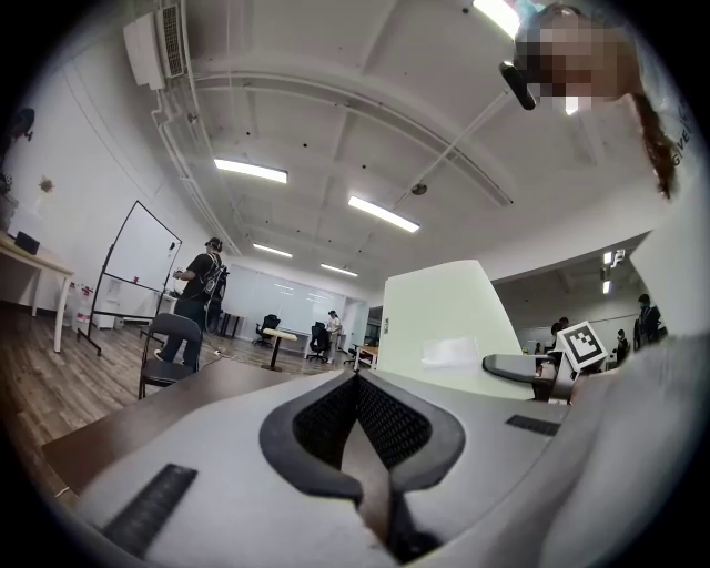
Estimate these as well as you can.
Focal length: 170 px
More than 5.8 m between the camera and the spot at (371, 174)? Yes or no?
No.
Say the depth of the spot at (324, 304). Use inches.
It's roughly 231.2 in from the lens.
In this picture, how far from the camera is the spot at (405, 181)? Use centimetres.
270.6 cm.
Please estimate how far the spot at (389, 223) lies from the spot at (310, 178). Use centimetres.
Around 211.1 cm, point to point.
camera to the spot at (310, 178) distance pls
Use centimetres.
Approximately 301.8 cm.
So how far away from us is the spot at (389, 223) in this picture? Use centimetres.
I'd say 396.0 cm.
